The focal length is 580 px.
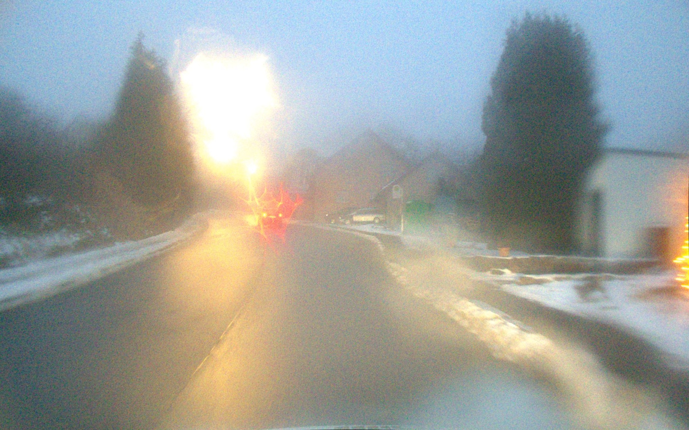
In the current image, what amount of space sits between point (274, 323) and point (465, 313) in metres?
2.81

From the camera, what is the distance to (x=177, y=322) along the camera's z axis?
8092 millimetres

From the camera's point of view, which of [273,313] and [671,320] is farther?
[273,313]

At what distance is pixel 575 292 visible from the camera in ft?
34.4

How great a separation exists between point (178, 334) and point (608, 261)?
9944 millimetres

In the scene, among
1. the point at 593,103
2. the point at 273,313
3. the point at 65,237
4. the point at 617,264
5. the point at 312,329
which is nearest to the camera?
the point at 312,329

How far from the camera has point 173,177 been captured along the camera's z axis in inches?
1356

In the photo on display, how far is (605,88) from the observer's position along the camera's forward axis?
71.7 feet

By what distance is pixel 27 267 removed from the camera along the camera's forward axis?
13.8 metres

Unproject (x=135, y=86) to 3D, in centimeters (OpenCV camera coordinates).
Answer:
(-1278, -711, 3450)

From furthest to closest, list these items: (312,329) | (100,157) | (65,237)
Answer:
(100,157) → (65,237) → (312,329)

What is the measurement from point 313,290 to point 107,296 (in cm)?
385

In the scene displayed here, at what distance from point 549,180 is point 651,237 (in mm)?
6545

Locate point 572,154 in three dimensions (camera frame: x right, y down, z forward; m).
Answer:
(8.03, -1.96, 20.94)

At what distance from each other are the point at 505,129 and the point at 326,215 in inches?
1411

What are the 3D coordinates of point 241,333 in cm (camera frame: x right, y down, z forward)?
(-140, 149, 746)

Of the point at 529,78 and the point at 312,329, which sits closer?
the point at 312,329

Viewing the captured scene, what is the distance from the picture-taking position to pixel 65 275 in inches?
473

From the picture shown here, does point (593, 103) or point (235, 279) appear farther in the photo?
point (593, 103)

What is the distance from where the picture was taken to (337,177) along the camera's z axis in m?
59.5

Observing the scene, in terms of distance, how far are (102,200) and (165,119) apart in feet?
45.9

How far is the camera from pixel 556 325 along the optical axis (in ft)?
25.6

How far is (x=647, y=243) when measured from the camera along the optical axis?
14833 millimetres
